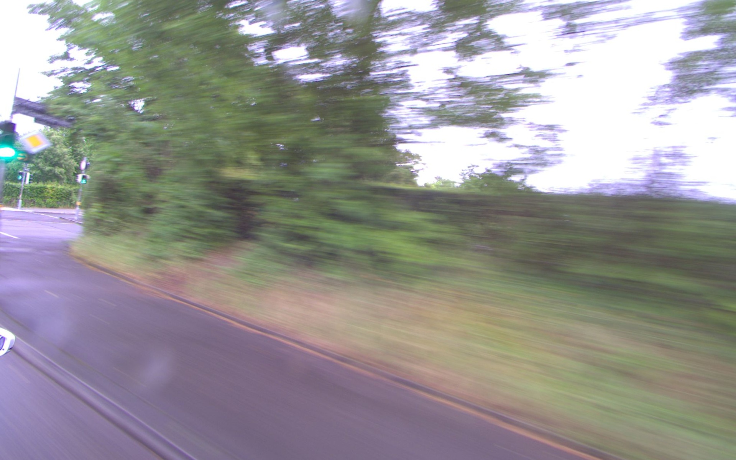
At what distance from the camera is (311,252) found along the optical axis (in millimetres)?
5901

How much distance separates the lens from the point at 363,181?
6045mm

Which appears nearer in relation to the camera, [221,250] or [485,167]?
[485,167]

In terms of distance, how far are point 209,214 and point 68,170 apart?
3856 centimetres

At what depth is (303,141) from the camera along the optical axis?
5.72m

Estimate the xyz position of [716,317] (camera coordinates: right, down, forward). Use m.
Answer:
(3.33, 0.72, 3.64)

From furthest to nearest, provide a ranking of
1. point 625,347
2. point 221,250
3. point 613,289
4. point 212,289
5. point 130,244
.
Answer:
1. point 130,244
2. point 221,250
3. point 212,289
4. point 613,289
5. point 625,347

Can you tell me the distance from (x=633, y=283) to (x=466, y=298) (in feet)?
5.57

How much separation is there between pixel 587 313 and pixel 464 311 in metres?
1.28

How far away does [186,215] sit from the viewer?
7.88 metres

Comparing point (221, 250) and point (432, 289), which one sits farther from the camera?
point (221, 250)

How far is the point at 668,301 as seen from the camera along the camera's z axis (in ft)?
12.8

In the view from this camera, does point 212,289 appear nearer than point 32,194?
Yes

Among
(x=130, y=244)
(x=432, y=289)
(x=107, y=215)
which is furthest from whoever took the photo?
(x=107, y=215)

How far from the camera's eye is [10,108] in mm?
8431

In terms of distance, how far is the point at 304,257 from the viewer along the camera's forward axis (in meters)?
6.21

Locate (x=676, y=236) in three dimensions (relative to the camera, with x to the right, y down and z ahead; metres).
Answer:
(3.11, -0.04, 3.84)

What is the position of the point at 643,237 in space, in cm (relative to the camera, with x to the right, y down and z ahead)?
(290, -3, 400)

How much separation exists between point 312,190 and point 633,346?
440cm

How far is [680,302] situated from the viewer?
369 centimetres

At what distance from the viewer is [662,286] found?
3490 millimetres

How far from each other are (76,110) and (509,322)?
13708mm

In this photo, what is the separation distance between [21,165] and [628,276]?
1836 inches
